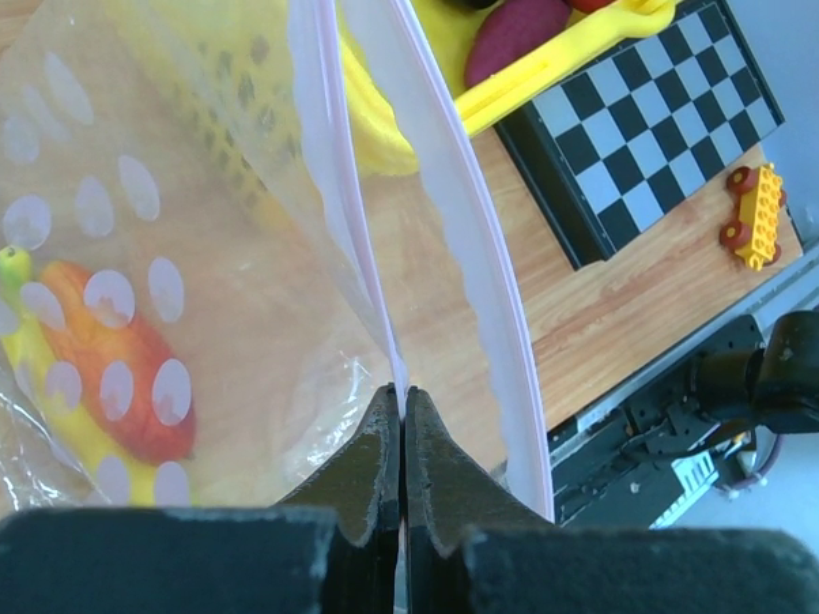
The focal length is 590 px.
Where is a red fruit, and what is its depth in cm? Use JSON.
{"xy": [91, 343], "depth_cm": 34.4}
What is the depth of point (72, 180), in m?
0.35
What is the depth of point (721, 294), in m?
0.59
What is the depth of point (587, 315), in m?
0.51
